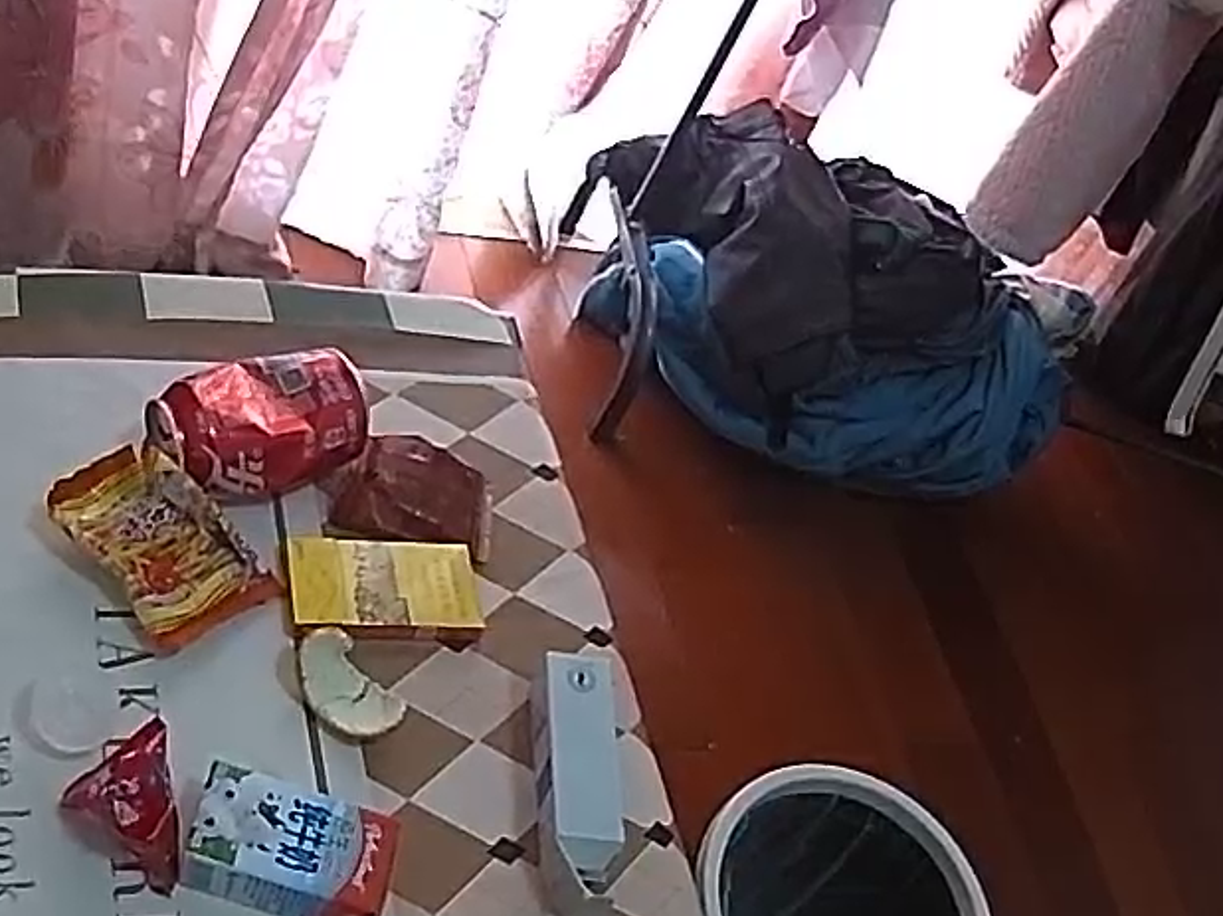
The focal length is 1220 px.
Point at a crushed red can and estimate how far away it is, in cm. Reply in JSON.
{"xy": [262, 426], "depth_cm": 58.8}
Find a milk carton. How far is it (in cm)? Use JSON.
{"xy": [291, 851], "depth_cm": 48.4}
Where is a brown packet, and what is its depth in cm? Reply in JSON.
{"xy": [410, 491], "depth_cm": 63.7}
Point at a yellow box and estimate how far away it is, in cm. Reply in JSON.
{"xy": [386, 590], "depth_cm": 60.2}
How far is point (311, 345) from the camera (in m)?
0.707
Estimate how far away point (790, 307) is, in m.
1.246
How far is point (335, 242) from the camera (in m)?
1.432
